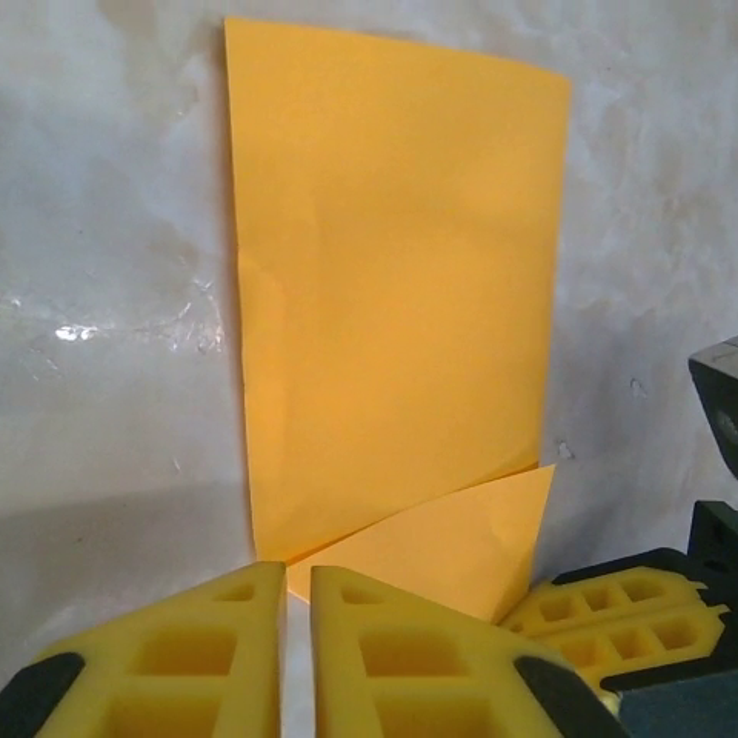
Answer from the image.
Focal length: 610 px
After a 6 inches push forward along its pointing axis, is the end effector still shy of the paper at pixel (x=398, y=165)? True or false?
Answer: False
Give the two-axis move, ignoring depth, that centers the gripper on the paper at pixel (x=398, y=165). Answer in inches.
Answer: Right 0.8 inches, up 2.2 inches
